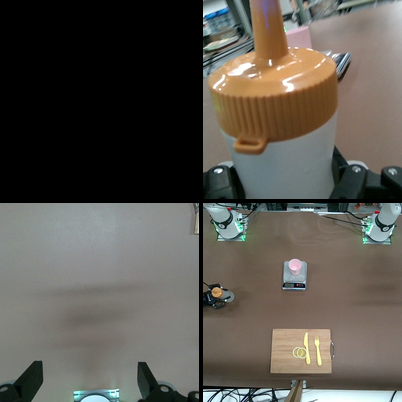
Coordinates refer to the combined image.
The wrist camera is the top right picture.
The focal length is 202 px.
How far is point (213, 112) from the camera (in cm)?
50.1
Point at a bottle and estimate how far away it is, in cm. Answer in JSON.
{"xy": [281, 122], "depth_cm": 7.4}
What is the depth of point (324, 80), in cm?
7.9
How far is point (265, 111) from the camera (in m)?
0.072
